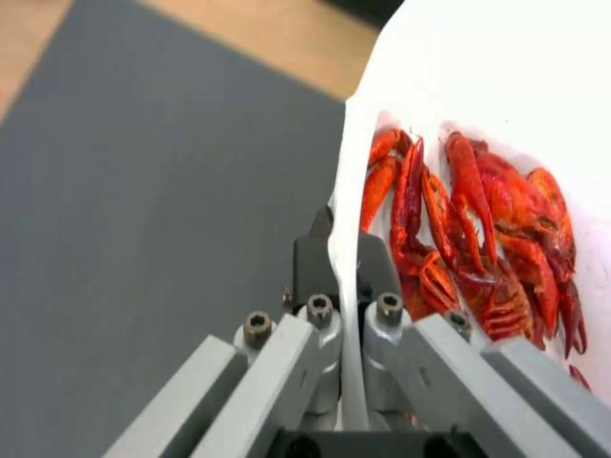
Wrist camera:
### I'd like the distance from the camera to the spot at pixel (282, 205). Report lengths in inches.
About 12.5in

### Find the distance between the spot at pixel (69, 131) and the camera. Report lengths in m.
About 0.265m

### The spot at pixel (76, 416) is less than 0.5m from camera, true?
Yes

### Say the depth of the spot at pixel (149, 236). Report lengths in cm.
About 26.0cm

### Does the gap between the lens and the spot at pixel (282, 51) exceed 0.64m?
No

